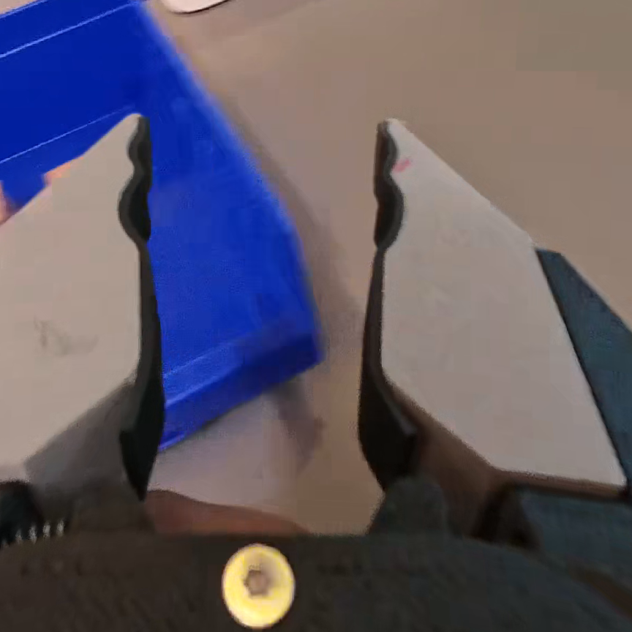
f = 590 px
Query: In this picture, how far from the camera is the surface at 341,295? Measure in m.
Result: About 0.316 metres
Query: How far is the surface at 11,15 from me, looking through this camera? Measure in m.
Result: About 0.346 metres
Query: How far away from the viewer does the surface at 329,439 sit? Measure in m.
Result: About 0.281 metres
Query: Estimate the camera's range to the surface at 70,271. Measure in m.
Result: About 0.085 metres
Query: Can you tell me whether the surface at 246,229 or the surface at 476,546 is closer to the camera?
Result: The surface at 476,546
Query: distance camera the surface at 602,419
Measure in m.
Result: About 0.075 metres
